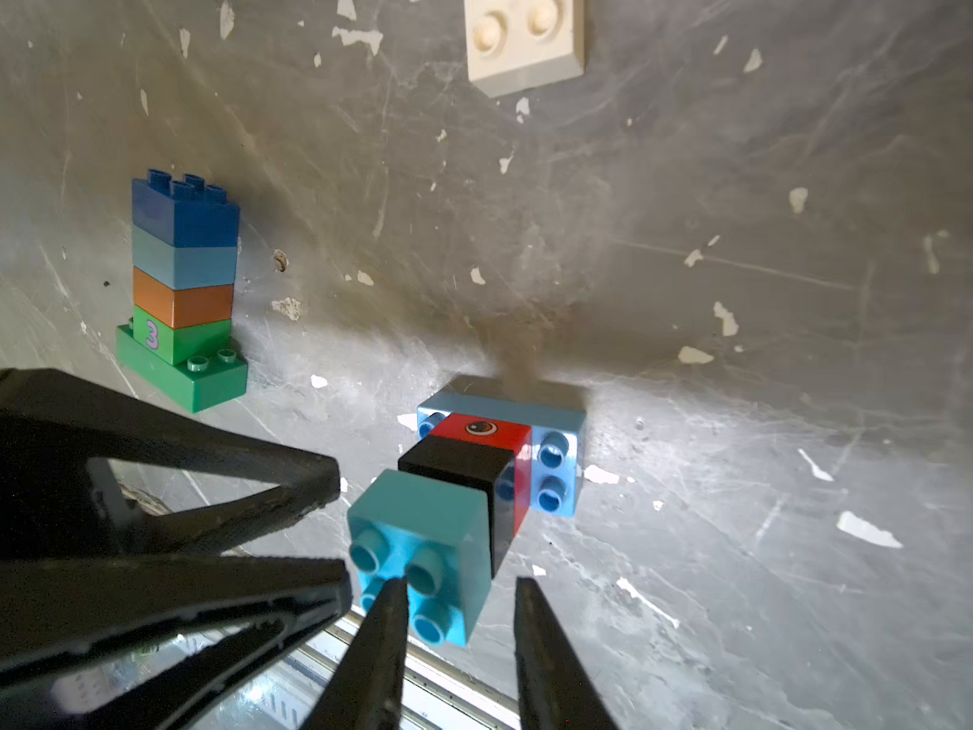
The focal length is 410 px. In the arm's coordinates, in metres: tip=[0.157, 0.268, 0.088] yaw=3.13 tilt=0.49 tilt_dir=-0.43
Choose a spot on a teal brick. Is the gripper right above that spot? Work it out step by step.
Teal brick: pixel (416, 518)
Where the gripper would land: (460, 590)
Error right in the picture ≈ -0.012 m
Error up in the picture ≈ 0.015 m
Picture right, in the arm's axes = (cos(yaw), sin(yaw)) = (cos(3.13), sin(3.13)) = (-1.000, 0.012)
Picture up, in the arm's axes = (-sin(yaw), cos(yaw)) = (-0.012, -1.000)
Move = error right × picture right + error up × picture up = -0.012 × (-1.000, 0.012) + 0.015 × (-0.012, -1.000) = (0.012, -0.015) m
Target = tip + move = (0.157, 0.268) + (0.012, -0.015) = (0.169, 0.253) m
Length of the move = √(0.012² + (-0.015)²) = 0.019 m
Lined up (within 0.02 m)? 0.019 < 0.02, so yes
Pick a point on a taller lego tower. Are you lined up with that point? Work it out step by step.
Taller lego tower: pixel (177, 345)
Where the gripper would land: (460, 590)
Error right in the picture ≈ -0.177 m
Error up in the picture ≈ 0.029 m
Picture right, in the arm's axes = (cos(yaw), sin(yaw)) = (cos(3.13), sin(3.13)) = (-1.000, 0.012)
Picture up, in the arm's axes = (-sin(yaw), cos(yaw)) = (-0.012, -1.000)
Move = error right × picture right + error up × picture up = -0.177 × (-1.000, 0.012) + 0.029 × (-0.012, -1.000) = (0.177, -0.031) m
Target = tip + move = (0.157, 0.268) + (0.177, -0.031) = (0.334, 0.237) m
Length of the move = √(0.177² + (-0.031)²) = 0.180 m
Lined up (within 0.02 m)? 0.180 ≥ 0.02, so no
